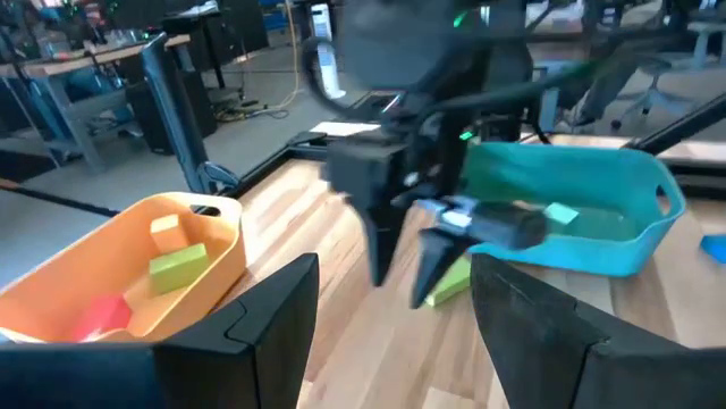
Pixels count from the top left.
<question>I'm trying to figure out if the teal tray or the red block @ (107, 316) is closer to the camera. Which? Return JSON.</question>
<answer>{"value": "red block"}</answer>
